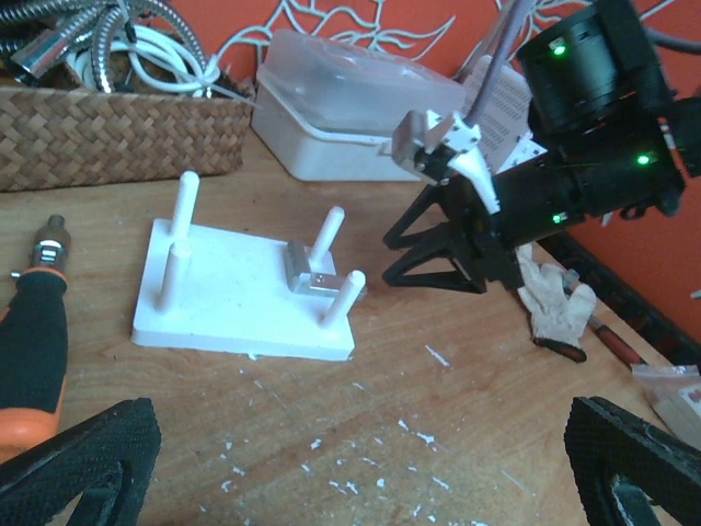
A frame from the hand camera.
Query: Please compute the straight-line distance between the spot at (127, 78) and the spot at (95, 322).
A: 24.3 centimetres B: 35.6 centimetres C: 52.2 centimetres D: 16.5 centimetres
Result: A
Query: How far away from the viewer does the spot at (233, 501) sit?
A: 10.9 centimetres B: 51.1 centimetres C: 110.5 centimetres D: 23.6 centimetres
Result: D
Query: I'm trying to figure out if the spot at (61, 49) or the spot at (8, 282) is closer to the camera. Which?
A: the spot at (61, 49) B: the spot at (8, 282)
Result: B
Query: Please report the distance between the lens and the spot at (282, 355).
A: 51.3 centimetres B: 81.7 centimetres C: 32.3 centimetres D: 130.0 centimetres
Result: C
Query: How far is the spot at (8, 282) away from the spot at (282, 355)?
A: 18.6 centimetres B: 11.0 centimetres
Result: A
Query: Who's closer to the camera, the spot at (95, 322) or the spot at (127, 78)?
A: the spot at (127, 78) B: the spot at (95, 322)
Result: B
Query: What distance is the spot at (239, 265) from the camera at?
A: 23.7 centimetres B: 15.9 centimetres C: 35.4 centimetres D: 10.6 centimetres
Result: C
